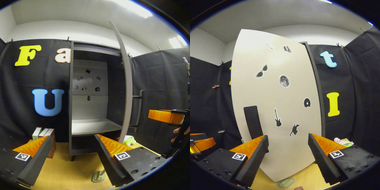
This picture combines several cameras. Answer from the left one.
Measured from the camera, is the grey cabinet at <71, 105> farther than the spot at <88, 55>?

No.

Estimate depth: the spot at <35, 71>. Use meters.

0.675 m.

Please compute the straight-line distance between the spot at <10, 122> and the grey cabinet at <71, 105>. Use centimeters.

74.4 cm.

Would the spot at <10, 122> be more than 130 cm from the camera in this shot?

No.

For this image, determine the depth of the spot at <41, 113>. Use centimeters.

70.3 cm.

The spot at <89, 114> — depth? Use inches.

31.0 in.

